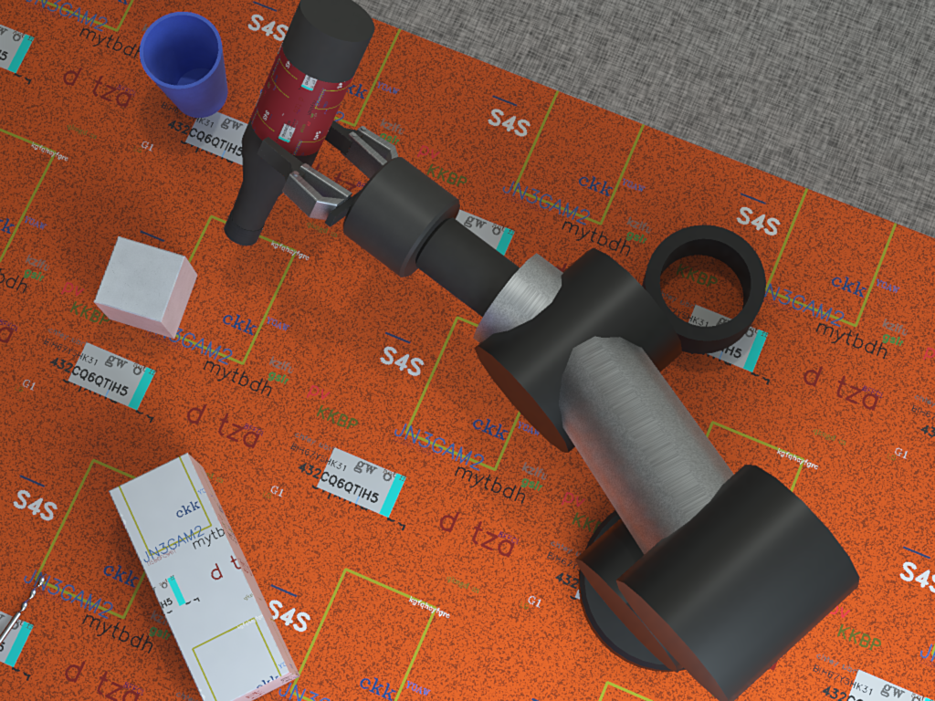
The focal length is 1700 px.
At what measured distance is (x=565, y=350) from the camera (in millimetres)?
1259

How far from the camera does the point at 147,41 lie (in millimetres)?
1436

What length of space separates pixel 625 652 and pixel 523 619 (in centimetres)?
9.2

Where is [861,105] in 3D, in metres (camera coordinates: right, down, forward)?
(0.512, -0.318, 2.210)

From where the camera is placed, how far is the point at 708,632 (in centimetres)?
107.0

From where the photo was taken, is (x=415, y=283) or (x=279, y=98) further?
(x=415, y=283)

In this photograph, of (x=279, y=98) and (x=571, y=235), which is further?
(x=571, y=235)

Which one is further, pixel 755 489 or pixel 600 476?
pixel 600 476

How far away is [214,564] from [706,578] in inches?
17.49

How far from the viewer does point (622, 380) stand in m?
1.224

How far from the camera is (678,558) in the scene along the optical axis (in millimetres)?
1096

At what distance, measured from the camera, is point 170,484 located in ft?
4.477

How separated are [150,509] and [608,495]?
0.387 m

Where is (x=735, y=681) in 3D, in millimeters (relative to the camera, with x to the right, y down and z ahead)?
(171, 211, 1086)

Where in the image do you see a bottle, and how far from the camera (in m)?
[298,102], 1.298 m

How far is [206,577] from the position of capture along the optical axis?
4.419 ft

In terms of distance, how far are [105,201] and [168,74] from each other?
125mm

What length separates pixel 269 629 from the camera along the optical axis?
4.399ft
